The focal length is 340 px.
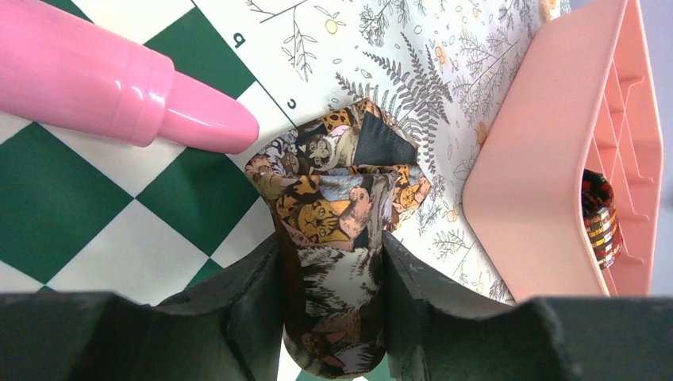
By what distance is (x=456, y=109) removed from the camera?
0.894ft

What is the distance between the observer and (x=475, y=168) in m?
0.273

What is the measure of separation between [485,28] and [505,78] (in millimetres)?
53

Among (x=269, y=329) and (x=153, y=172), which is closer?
(x=269, y=329)

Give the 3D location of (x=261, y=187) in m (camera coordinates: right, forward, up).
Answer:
(-0.024, 0.108, 0.002)

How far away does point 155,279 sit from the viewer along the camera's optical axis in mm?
128

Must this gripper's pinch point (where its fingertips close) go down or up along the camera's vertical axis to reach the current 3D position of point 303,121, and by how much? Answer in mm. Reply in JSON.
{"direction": "up", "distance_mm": 56}

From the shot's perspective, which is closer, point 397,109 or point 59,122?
point 59,122

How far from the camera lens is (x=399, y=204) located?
198mm

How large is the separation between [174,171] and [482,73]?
10.89 inches

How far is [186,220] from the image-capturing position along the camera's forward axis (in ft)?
0.444

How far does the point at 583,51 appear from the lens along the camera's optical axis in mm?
290

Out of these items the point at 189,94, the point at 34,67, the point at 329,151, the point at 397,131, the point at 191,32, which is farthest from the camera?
the point at 397,131

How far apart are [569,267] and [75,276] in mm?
279

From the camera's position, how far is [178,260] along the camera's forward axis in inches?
5.24

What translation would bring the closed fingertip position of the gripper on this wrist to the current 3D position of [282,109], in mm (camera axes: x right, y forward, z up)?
(-25, 16, 60)

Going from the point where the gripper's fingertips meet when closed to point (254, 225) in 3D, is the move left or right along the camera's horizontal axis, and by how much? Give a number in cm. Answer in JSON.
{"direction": "left", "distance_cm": 3.6}

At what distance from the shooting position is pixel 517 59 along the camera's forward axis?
0.354 metres

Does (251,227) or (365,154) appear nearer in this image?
(251,227)

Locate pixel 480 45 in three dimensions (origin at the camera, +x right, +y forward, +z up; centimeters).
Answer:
(12.7, 30.2, 13.2)

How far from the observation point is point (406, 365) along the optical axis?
0.076 m

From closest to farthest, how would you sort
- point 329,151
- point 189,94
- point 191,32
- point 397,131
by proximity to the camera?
point 189,94 → point 191,32 → point 329,151 → point 397,131

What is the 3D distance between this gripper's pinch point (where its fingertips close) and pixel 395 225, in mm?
63

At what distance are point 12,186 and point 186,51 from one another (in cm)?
7.6

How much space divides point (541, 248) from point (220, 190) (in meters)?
0.219

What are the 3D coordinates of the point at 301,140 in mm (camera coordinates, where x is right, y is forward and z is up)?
(-18, 164, 26)

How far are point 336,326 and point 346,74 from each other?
0.463 feet
